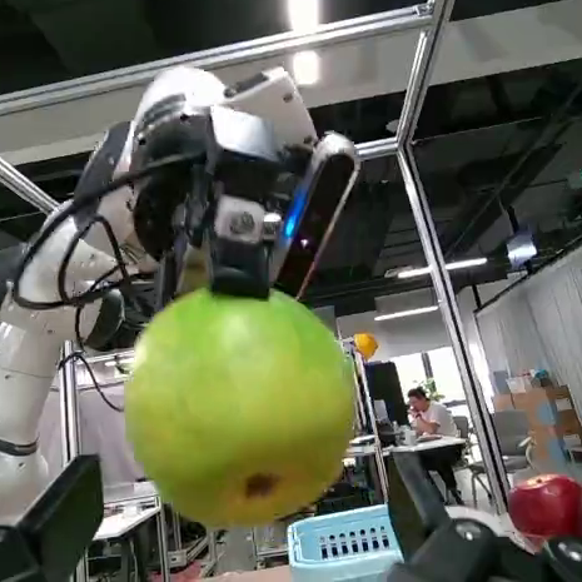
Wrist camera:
**Question:** In comparison to the blue basket at x=347, y=545, how is the larger green round fruit at x=239, y=401 placed relative to the camera: farther or closer?
Options: farther | closer
**Answer:** closer

**Question:** How does the apple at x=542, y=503 compare with the blue basket at x=347, y=545 in distance from the camera? Answer farther or closer.
Options: closer | farther
**Answer:** closer

**Question:** At a 17 centimetres opening, is the larger green round fruit at x=239, y=401 too wide for the gripper fingers?
Options: Yes | No
**Answer:** No

**Question:** With the wrist camera held in place, toward which side should the apple be moved to centre it horizontally in the image?
Options: right | left
**Answer:** left

**Question:** In this photo, which way must the larger green round fruit at x=239, y=401 travel vertically to reach the apple: up or down?
Options: up | down
**Answer:** down

**Question:** The larger green round fruit at x=239, y=401 stays where it is. Does the apple need to be moved left or right to reach it?
Options: left | right
**Answer:** left

